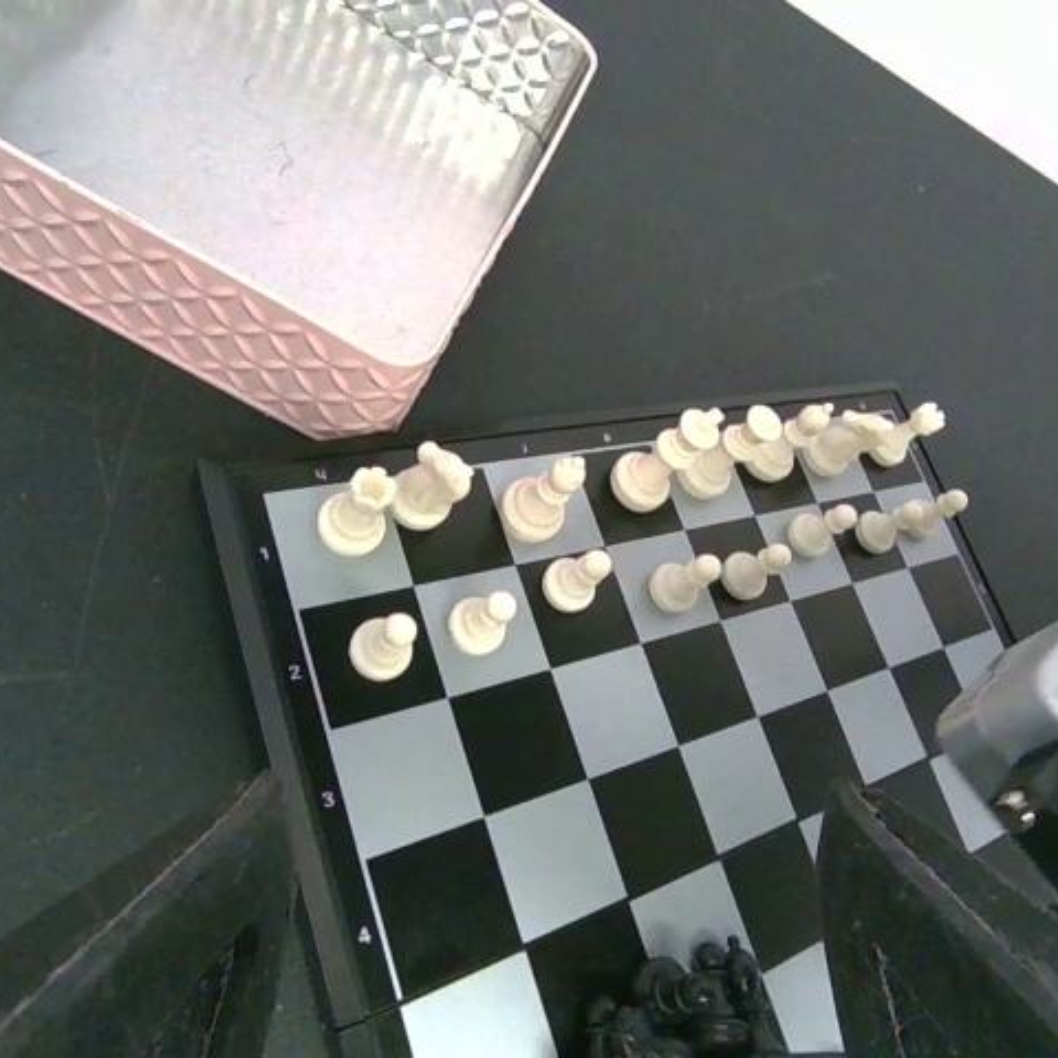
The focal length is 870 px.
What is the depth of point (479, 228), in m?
0.31
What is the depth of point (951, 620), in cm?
32.1
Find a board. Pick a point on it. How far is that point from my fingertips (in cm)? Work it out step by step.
Where the fingertips would meet: pixel (560, 834), depth ≈ 9.6 cm
Board: pixel (587, 799), depth ≈ 23.1 cm
Ahead = object depth - fingertip depth = 23.1 - 9.6 = 13.5 cm
Right of the fingertips ≈ 0.8 cm
Down from the fingertips ≈ 3.8 cm
Straight-line distance = sqrt(ahead^2 + right^2 + down^2) = sqrt(13.5^2 + 0.8^2 + 3.8^2) = 14.0 cm
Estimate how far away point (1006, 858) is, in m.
0.29
